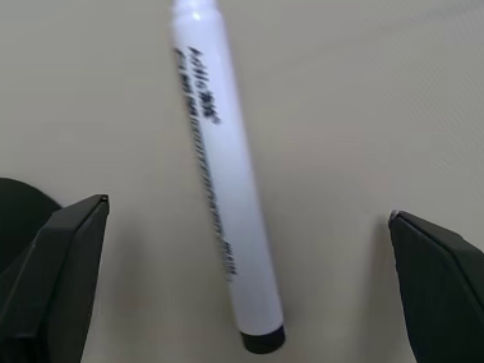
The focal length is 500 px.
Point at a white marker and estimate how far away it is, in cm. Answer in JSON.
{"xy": [221, 157], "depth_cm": 13.4}
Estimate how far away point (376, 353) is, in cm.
15.6
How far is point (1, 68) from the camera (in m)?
0.157
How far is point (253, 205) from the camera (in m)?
0.141
